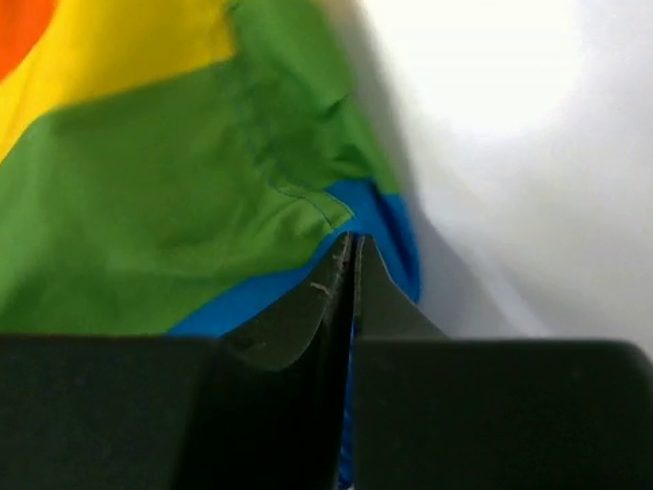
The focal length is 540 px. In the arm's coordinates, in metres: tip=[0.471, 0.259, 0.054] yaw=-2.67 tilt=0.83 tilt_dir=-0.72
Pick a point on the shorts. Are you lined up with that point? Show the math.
Shorts: at (175, 194)
Going straight down, the gripper lands at: (385, 235)
Gap right in the picture ≈ -0.069 m
Gap up in the picture ≈ 0.013 m
Picture right, in the arm's axes = (cos(yaw), sin(yaw)) = (cos(-2.67), sin(-2.67)) = (-0.891, -0.454)
Picture up, in the arm's axes = (-sin(yaw), cos(yaw)) = (0.454, -0.891)
Move = gap right × picture right + gap up × picture up = -0.069 × (-0.891, -0.454) + 0.013 × (0.454, -0.891) = (0.067, 0.020) m
Target = tip + move = (0.471, 0.259) + (0.067, 0.020) = (0.538, 0.279) m
Length of the move = √(0.067² + 0.020²) = 0.070 m
Lined up (within 0.02 m)? 0.070 ≥ 0.02, so no
